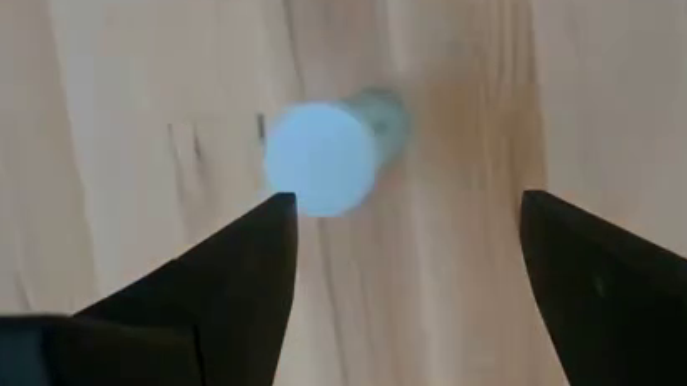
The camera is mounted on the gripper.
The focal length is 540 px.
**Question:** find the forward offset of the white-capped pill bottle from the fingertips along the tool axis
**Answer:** About 0.4 inches along the axis.

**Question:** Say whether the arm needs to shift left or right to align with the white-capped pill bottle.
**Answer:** Left, as far as I can tell.

